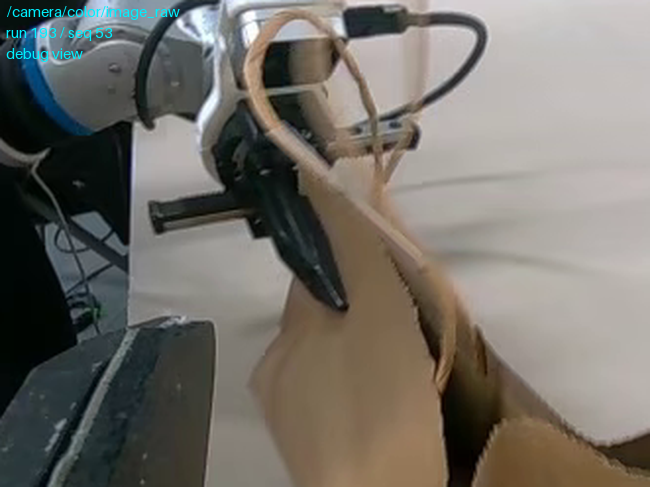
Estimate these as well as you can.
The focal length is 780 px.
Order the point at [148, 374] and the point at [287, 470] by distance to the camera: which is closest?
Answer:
The point at [148, 374].
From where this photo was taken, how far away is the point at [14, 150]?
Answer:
~42.3 cm.
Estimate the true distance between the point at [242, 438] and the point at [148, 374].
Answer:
~29.1 cm.
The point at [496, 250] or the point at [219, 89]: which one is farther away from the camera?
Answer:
The point at [496, 250].
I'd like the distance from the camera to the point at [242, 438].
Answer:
~35.5 cm.
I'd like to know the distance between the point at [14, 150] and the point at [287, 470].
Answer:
~22.7 cm.
